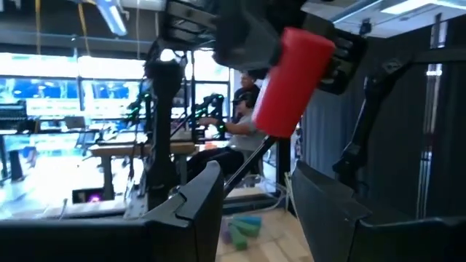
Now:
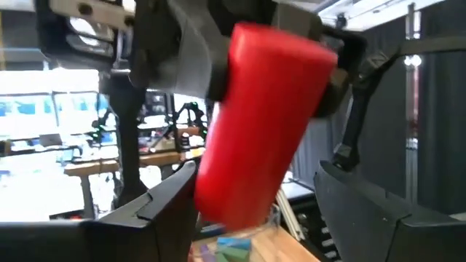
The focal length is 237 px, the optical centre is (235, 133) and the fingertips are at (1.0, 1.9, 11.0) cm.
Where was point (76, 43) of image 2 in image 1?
[173, 33]
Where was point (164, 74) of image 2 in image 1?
[234, 55]
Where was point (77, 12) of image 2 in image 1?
[184, 15]
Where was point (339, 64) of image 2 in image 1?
[347, 58]
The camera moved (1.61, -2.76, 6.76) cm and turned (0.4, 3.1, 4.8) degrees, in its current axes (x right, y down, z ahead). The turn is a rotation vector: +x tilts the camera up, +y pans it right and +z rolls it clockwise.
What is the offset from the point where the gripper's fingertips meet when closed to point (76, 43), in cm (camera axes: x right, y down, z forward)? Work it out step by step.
Match in image 1: (173, 33)
Lens distortion: small
Corrected for the turn = (173, 33) rotated by (-0.4, -3.1, -4.8) degrees = (151, 39)
Disparity in x = 151 − 76 = 75 px
Pixels from centre = 151 − 235 = -84 px
Depth = (focal length × move right − pixels from centre × move ahead) ÷ disparity = (237 × 1.61 − (-84) × 6.76) ÷ 75 = (381.57 − (-567.84)) ÷ 75 = 949.41 ÷ 75 = 12.7 cm
Right of the camera = (x − centre x) × depth ÷ focal length = (76 − 235) × 12.7 ÷ 237 = -8.5 cm
Down from the camera = (y − centre y) × depth ÷ focal length = (43 − 133) × 12.7 ÷ 237 = -4.8 cm
From the fingertips = (right, down, depth) − fingertips = (-8.5, -4.8, 12.7) − (1.0, 1.9, 11.0) = (-9.5, -6.7, 1.7) cm
Between the fingers? no
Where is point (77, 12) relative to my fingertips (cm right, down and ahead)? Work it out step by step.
Match in image 1: (184, 15)
Lens distortion: small
Corrected for the turn = (184, 15) rotated by (-0.4, -3.1, -4.8) degrees = (161, 21)
Disparity in x = 161 − 77 = 84 px
Pixels from centre = 161 − 235 = -74 px
Depth = (focal length × move right − pixels from centre × move ahead) ÷ disparity = (237 × 1.61 − (-74) × 6.76) ÷ 84 = (381.57 − (-500.24)) ÷ 84 = 881.81 ÷ 84 = 10.5 cm
Right of the camera ≈ -7.1 cm
Down from the camera ≈ -5.5 cm
From the fingertips = (right, down, depth) − fingertips = (-7.1, -5.5, 10.5) − (1.0, 1.9, 11.0) = (-8.1, -7.4, -0.5) cm
Between the fingers? no
